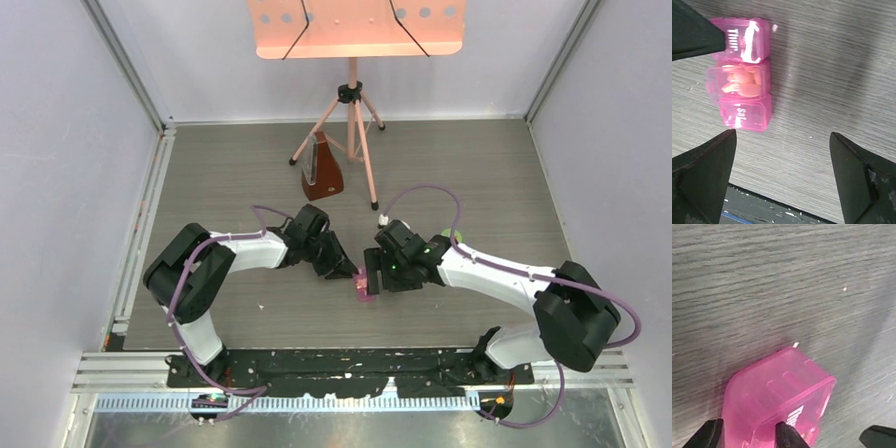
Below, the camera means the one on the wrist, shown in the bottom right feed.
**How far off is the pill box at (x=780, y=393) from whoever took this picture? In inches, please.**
about 5.7 inches

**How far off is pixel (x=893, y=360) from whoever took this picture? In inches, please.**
about 10.9 inches

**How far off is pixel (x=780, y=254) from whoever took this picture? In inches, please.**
about 5.1 inches

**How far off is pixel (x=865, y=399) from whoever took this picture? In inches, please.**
about 11.4 inches

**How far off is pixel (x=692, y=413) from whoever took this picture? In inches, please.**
about 5.8 inches

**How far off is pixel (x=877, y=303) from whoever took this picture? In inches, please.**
about 8.0 inches

